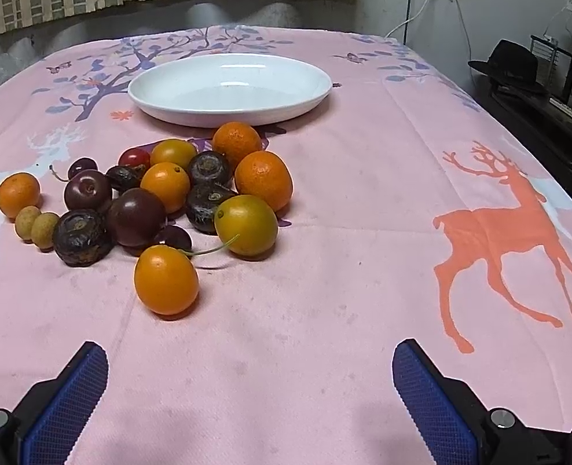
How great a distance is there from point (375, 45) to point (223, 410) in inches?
31.53

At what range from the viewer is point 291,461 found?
13.2cm

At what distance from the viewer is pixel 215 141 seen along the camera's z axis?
0.29m

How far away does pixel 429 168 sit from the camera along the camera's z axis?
32.5 cm

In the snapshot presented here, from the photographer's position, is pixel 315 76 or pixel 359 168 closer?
pixel 359 168

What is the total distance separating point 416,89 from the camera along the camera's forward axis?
1.597 feet

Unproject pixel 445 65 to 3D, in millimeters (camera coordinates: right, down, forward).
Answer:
(654, -668, 1223)

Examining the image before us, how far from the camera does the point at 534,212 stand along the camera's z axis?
0.28 metres

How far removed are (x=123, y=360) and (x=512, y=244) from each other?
288mm

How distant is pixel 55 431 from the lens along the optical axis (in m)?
0.06

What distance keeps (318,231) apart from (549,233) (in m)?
0.22

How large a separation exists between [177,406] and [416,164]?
29.4 centimetres

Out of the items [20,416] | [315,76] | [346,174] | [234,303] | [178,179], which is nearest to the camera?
[20,416]

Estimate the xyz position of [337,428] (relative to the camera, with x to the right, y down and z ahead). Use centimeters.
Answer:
(2.5, 8.9, 14.6)

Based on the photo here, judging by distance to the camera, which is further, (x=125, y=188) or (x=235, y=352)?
(x=125, y=188)

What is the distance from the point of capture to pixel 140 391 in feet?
0.49

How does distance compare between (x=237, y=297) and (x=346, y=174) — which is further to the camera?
(x=346, y=174)

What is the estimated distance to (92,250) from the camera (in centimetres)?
20.7

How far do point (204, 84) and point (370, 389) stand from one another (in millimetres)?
452

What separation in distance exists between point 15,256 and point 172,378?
0.557 feet

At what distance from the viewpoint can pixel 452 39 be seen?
1.16 m

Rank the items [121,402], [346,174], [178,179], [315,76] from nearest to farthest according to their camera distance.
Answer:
[121,402] < [178,179] < [346,174] < [315,76]

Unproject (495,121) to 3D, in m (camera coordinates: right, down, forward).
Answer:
(0.309, -0.162, 0.439)
